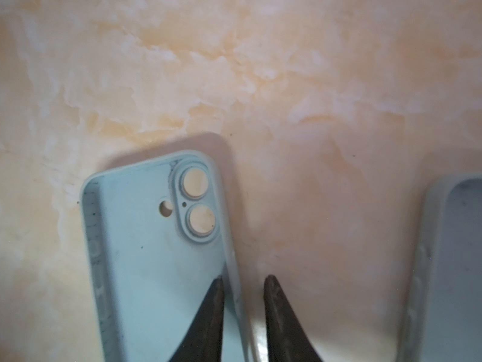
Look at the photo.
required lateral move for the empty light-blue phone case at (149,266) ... left
